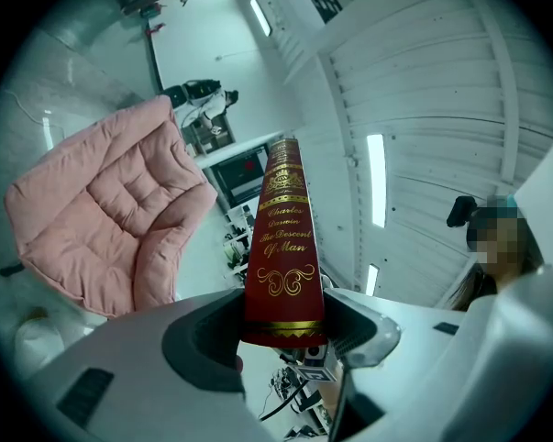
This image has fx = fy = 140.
[request] How far does the spot at pixel (186,244) lie from the point of view of this shot?
[reply] approximately 0.62 m
[request] Which is closer to the camera if you compare the spot at pixel (181,163) and the spot at pixel (391,148)?
[reply] the spot at pixel (181,163)
[request] Tell me the distance from the viewpoint to the spot at pixel (334,257).
[reply] approximately 4.26 m
[request] How far from the camera would you say the spot at pixel (364,225) is?
[reply] approximately 2.39 m
[request] Estimate depth: the spot at pixel (220,226).
[reply] approximately 3.65 m
